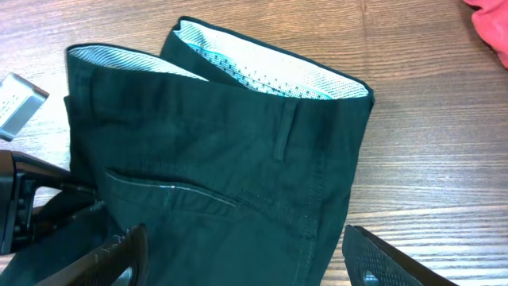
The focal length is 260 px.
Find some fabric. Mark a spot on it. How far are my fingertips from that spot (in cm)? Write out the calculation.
Where the fingertips would meet: at (251, 236), depth ≈ 9.5 cm
Fabric: at (217, 125), depth ≈ 24.0 cm
Forward = object depth - fingertip depth = 24.0 - 9.5 = 14.5 cm
Right of the fingertips ≈ -3.1 cm
Down from the fingertips ≈ -5.0 cm
Total distance = √(forward² + right² + down²) = √(14.5² + (-3.1)² + (-5.0)²) = 15.6 cm
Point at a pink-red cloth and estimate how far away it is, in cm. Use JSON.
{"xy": [490, 16], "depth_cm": 22.5}
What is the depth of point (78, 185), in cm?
21.4
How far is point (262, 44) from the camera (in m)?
0.255
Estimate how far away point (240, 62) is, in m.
0.249
